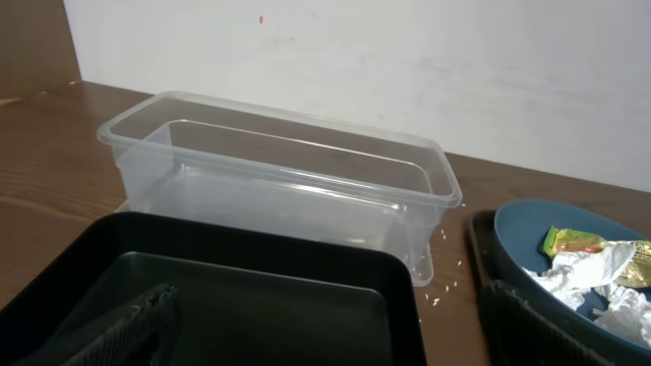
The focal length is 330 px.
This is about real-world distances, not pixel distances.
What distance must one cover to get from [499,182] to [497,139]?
93 mm

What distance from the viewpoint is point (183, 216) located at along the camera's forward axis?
0.314 m

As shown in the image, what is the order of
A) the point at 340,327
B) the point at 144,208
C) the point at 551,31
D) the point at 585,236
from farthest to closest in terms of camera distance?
the point at 551,31 > the point at 585,236 > the point at 144,208 > the point at 340,327

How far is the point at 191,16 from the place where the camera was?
55.3cm

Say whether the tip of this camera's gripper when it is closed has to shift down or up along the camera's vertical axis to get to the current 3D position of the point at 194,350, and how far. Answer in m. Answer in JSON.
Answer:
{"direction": "down", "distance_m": 0.087}

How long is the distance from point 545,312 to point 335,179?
204 millimetres

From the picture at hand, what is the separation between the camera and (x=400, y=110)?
23.03 inches

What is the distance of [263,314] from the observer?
10.62 inches

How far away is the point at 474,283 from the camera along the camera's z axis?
34.1 centimetres

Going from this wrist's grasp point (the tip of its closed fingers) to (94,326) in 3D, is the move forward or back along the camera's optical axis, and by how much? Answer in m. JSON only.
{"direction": "back", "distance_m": 0.029}

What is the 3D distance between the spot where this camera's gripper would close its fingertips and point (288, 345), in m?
0.182

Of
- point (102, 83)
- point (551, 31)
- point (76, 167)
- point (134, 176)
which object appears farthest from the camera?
point (102, 83)

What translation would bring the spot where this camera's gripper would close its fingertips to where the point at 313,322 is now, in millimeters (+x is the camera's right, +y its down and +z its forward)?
(-11, 80, 175)

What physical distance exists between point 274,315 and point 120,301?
12.1 cm

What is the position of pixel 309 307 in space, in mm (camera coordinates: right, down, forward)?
(-16, 106, 282)

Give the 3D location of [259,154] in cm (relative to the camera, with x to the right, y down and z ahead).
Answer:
(-8.4, -3.7, 40.9)

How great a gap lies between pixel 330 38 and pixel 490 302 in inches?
20.75

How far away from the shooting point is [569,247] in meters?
0.373

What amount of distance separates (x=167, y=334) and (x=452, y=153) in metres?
0.600

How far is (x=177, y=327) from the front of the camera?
96mm

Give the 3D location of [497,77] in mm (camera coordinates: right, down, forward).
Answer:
(277, -173, 536)

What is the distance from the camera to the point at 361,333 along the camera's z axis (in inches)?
10.55

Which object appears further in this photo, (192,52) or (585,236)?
(192,52)

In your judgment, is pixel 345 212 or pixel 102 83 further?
pixel 102 83

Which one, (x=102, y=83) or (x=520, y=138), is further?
(x=102, y=83)

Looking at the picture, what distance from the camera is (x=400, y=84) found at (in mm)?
563

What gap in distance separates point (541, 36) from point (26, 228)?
694 mm
